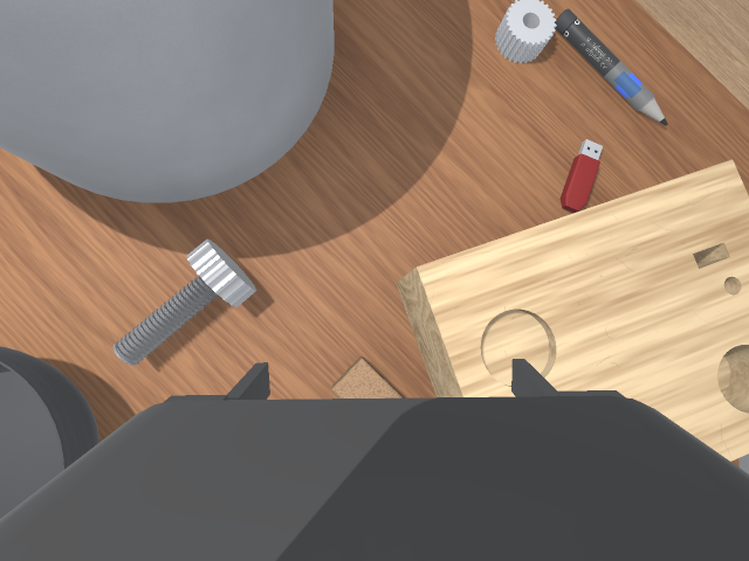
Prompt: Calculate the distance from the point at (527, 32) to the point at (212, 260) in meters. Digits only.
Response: 0.236

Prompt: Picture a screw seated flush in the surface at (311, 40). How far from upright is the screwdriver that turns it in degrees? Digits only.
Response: 90

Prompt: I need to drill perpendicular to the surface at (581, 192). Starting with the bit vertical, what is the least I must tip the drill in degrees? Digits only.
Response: 1

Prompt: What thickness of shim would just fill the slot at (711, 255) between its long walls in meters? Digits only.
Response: 0.007

